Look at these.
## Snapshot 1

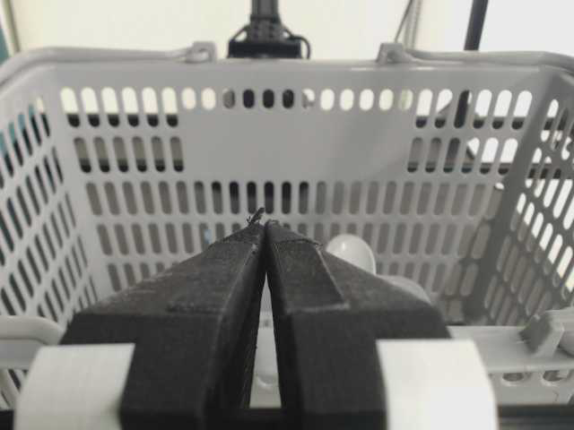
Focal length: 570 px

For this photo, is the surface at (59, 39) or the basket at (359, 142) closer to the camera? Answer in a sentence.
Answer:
Comparing the surface at (59, 39) with the basket at (359, 142), the nearer to the camera is the basket at (359, 142).
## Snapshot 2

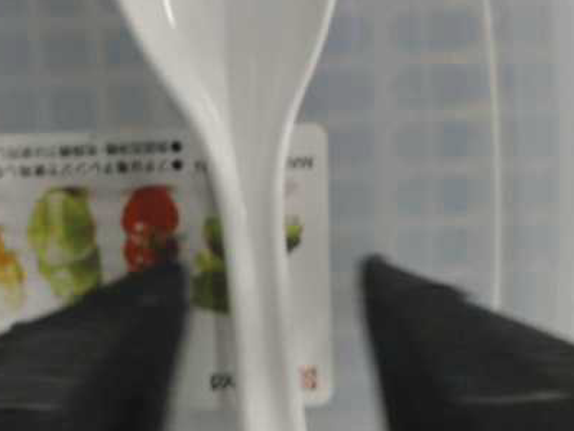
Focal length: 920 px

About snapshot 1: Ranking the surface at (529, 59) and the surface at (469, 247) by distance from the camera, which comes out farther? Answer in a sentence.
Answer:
Between the surface at (529, 59) and the surface at (469, 247), the greater distance from the camera belongs to the surface at (469, 247).
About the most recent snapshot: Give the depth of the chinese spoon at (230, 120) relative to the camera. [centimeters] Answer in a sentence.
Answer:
The estimated depth of the chinese spoon at (230, 120) from the camera is 15.8 centimetres.
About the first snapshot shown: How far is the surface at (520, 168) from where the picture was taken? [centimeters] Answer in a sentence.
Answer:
The distance from the camera to the surface at (520, 168) is 49.1 centimetres.
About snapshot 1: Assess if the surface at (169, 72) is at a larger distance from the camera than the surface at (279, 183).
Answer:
no
